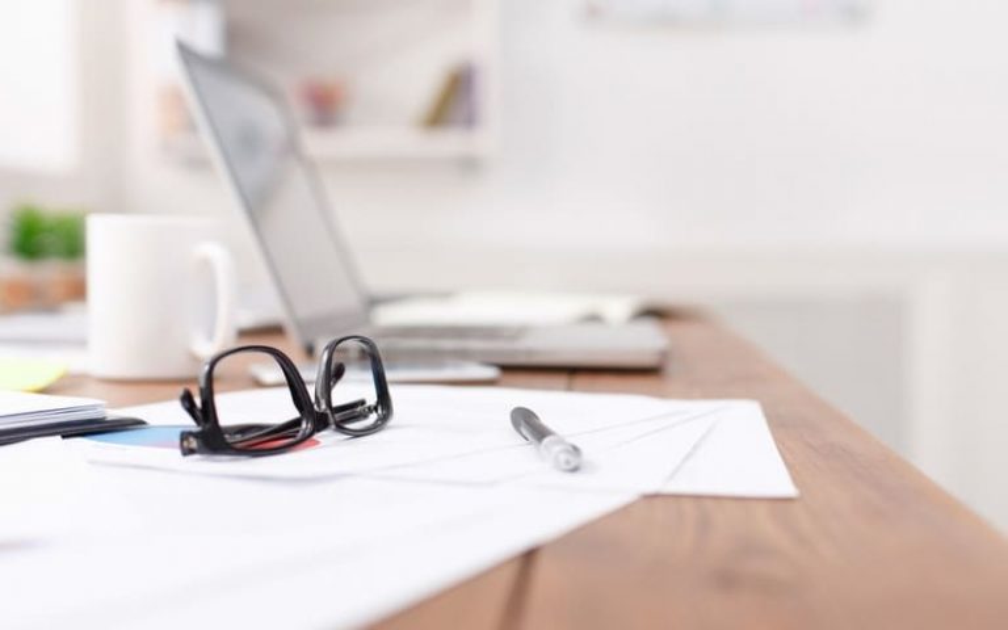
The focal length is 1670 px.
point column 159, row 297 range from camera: 100.6 centimetres
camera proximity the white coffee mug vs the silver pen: the silver pen
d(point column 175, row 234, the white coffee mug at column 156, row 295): 3.9 centimetres
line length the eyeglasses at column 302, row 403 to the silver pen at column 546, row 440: 11.7 centimetres
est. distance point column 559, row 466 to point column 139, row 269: 38.4 centimetres
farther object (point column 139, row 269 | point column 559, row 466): point column 139, row 269
